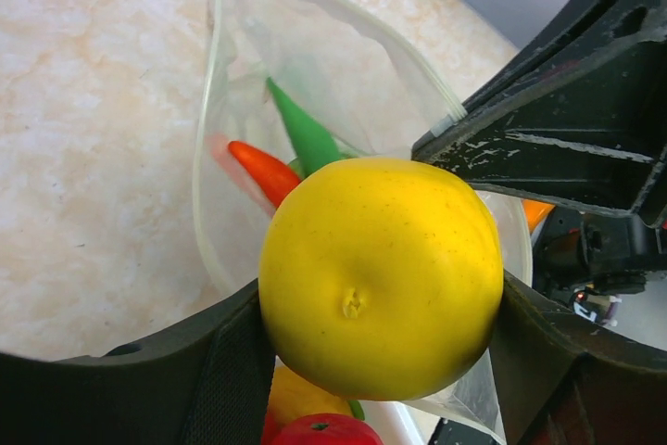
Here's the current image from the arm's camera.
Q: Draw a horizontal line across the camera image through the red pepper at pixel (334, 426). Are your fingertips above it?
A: yes
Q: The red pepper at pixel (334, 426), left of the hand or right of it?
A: left
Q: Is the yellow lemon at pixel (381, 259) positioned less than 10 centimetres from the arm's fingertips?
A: yes
